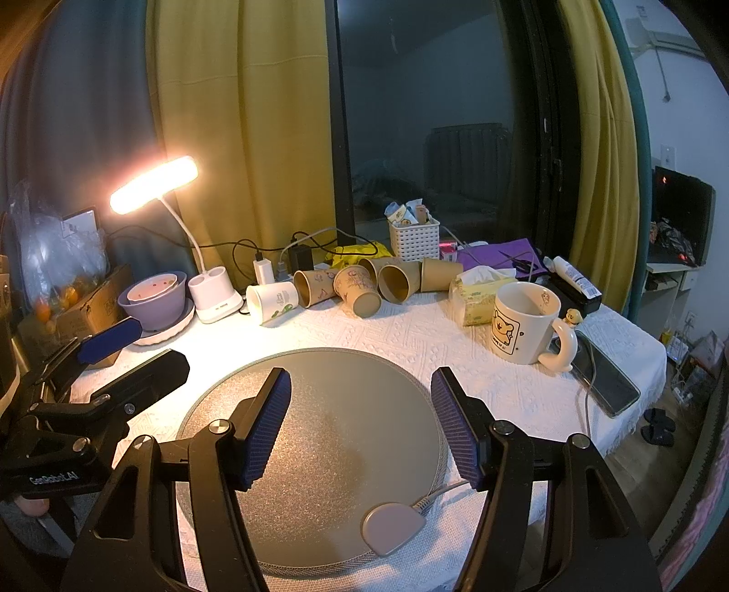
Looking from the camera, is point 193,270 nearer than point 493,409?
No

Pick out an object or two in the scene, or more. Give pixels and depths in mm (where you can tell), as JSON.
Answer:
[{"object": "white basket", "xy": [413, 236], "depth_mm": 580}, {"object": "phone", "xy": [606, 378]}, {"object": "tissue pack", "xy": [478, 296], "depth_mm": 420}, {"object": "lit desk lamp", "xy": [152, 182], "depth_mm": 311}, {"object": "cream bear mug", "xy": [528, 324], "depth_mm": 308}, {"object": "purple bowl", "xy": [155, 300], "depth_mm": 418}]

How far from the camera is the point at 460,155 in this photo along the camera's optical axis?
84.6 cm

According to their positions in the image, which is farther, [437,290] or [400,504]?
[437,290]

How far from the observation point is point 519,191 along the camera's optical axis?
1003 mm

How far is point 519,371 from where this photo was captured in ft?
1.081

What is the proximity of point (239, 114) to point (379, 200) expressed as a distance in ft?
1.470

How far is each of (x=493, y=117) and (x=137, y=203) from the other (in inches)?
45.56

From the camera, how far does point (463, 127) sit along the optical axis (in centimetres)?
80.1

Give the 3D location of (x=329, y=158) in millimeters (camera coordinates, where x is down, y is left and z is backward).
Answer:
(-288, 65, -522)

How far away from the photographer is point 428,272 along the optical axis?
1.696 feet

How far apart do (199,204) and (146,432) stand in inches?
16.78

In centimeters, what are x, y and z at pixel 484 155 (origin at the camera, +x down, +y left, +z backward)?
(-54.4, -46.9, -89.2)

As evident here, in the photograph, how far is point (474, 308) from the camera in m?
0.418

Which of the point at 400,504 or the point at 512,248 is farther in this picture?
the point at 512,248

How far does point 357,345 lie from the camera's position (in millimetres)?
427

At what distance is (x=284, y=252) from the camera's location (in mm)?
587

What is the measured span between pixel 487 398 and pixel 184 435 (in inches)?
14.92
